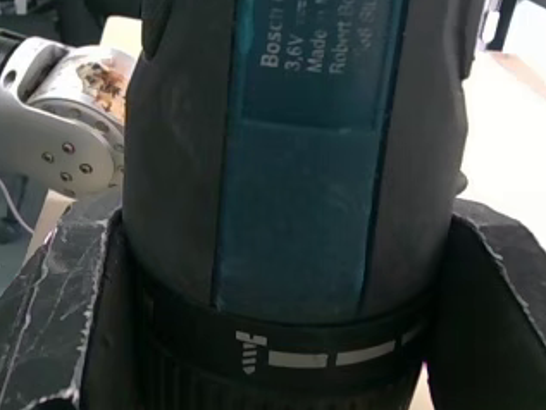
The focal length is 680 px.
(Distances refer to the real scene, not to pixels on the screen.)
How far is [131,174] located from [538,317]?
4.3cm

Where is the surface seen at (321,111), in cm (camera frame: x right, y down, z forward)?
(0.5, -0.9, 6.3)

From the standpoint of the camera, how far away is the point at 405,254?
72mm

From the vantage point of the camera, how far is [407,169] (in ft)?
0.221

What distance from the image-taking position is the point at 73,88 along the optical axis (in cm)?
27.1

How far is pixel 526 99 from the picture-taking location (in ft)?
2.002

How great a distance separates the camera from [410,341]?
80 mm

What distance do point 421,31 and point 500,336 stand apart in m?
0.031

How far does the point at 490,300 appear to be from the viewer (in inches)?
2.83

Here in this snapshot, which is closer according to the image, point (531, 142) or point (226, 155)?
point (226, 155)

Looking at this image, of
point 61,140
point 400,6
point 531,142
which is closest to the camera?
point 400,6

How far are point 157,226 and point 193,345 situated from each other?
1.4cm

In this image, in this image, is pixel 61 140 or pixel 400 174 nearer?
pixel 400 174

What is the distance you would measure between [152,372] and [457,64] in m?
0.049

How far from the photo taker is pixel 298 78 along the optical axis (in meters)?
0.062

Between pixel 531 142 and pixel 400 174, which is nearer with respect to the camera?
pixel 400 174

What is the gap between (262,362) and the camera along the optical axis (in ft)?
0.244

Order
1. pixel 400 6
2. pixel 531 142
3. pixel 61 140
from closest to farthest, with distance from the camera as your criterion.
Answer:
pixel 400 6
pixel 61 140
pixel 531 142

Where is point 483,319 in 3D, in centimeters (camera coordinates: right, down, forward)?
(2.2, 1.2, 7.3)

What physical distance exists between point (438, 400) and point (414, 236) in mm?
25

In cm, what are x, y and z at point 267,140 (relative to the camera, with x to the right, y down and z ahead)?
(0.0, -0.6, 6.4)

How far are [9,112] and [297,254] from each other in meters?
0.235

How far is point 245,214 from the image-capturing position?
0.219 feet
